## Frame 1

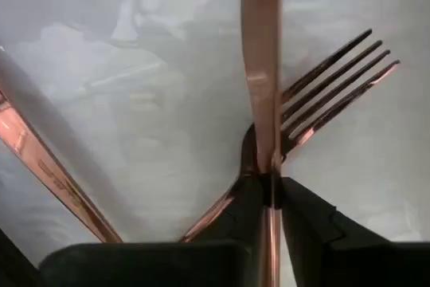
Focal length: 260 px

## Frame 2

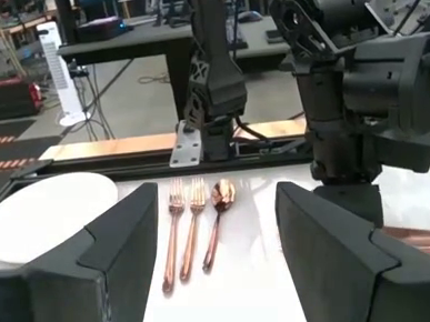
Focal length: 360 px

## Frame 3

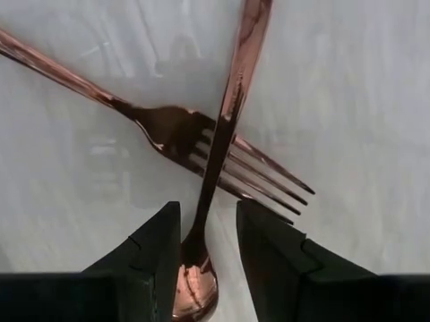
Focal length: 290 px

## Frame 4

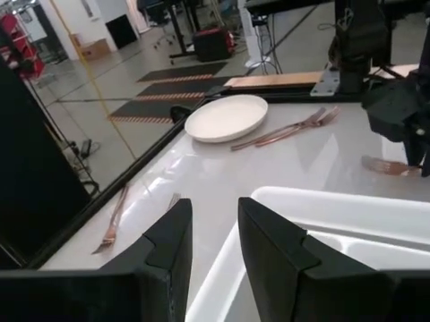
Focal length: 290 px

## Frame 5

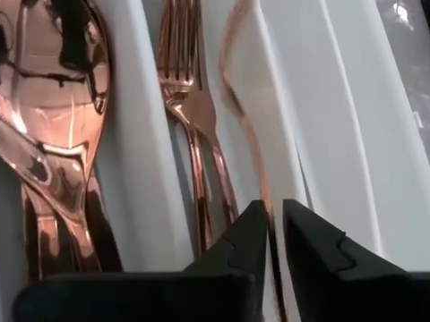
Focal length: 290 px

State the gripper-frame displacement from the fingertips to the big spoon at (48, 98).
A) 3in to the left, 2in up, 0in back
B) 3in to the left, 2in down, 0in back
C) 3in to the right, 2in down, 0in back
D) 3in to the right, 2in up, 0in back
A
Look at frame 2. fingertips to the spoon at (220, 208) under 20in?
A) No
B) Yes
B
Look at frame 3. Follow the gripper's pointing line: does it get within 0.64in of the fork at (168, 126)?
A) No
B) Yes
A
